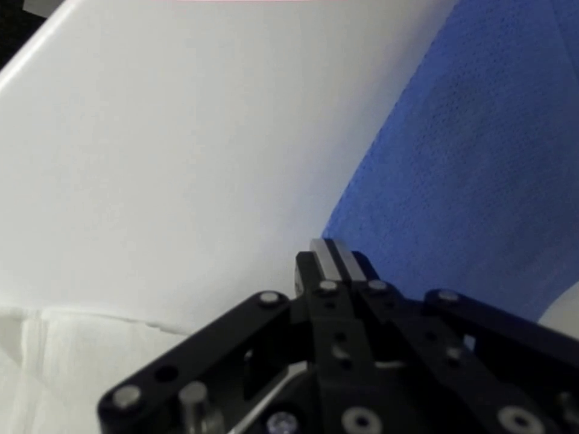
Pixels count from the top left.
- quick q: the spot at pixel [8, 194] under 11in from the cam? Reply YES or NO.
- YES
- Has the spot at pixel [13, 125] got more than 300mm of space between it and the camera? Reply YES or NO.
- NO
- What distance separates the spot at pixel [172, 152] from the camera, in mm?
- Roughly 156mm from the viewpoint.
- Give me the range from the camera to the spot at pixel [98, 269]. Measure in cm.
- It's 15.3cm away.
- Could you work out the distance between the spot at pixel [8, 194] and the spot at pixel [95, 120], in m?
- That's roughly 0.038m.
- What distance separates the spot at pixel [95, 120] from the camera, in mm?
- Looks like 139mm.
